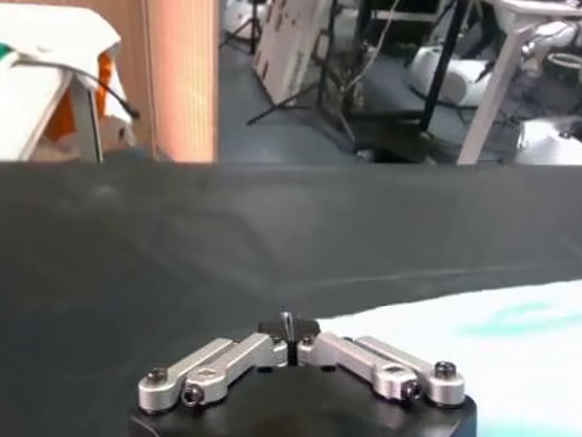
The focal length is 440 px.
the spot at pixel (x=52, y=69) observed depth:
57.5 centimeters
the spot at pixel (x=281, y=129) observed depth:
228.7 centimeters
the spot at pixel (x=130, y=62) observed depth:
157.8 centimeters
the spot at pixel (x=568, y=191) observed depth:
45.7 centimeters
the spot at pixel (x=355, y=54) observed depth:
207.2 centimeters
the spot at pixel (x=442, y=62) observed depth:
222.7 centimeters
